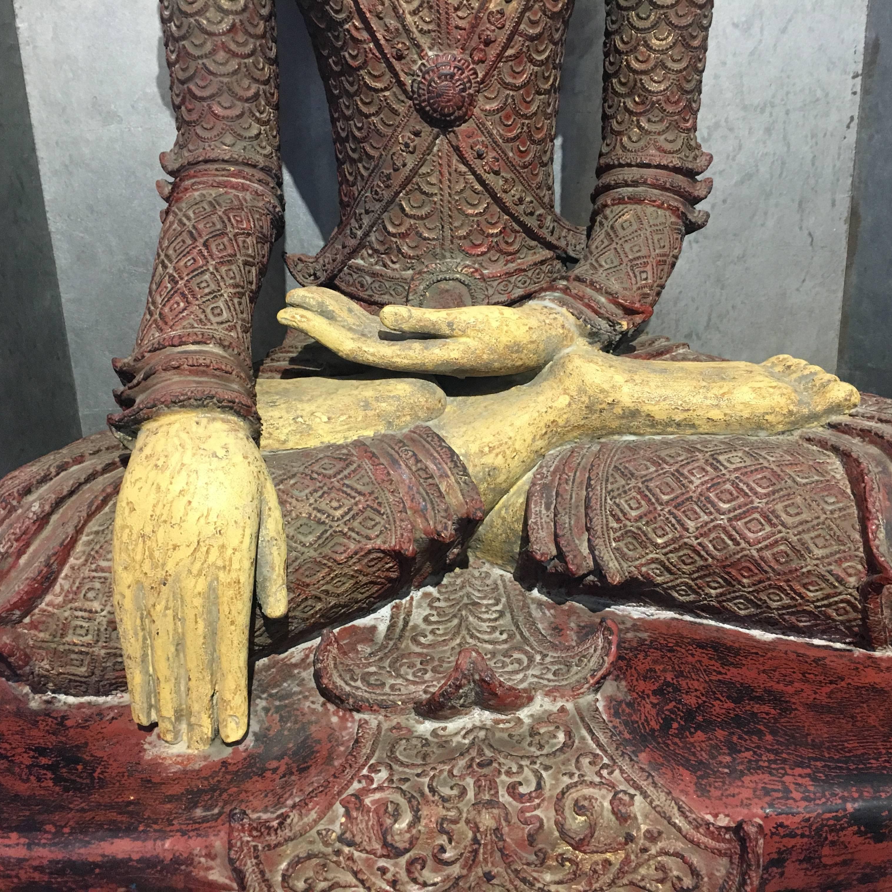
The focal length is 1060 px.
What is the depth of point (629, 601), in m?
0.81
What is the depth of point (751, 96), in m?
1.15
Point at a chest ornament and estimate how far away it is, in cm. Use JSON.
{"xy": [445, 89], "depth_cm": 88.4}
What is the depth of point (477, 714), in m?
0.70
